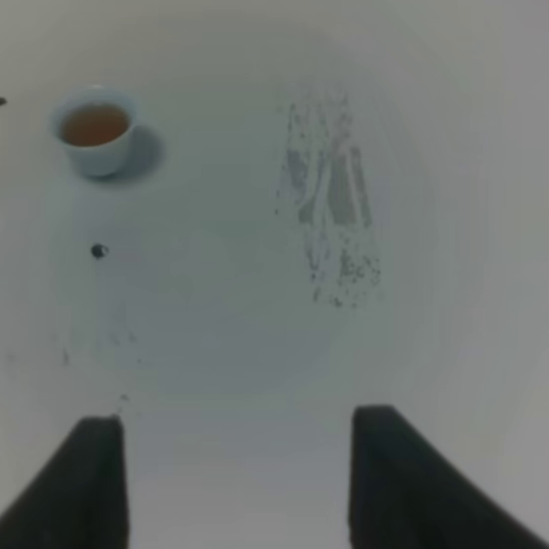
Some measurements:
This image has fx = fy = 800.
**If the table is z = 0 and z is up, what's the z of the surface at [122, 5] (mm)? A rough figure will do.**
About 0 millimeters

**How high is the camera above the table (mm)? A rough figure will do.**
About 350 millimeters

